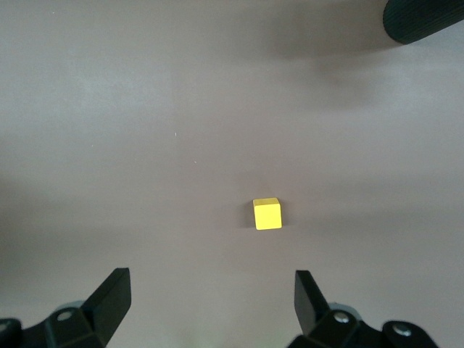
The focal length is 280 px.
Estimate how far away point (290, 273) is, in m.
0.613
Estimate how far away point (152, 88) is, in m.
0.550
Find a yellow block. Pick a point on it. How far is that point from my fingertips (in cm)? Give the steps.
Where the fingertips would meet: pixel (215, 277), depth ~ 16.4 cm
Yellow block: pixel (268, 217), depth ~ 53.9 cm
Forward = object depth - fingertip depth = 53.9 - 16.4 = 37.5 cm
Right of the fingertips ~ 7.7 cm
Down from the fingertips ~ 2.2 cm
Distance = sqrt(forward**2 + right**2 + down**2) = sqrt(37.5**2 + 7.7**2 + 2.2**2) = 38.3 cm
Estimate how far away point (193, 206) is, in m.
0.591
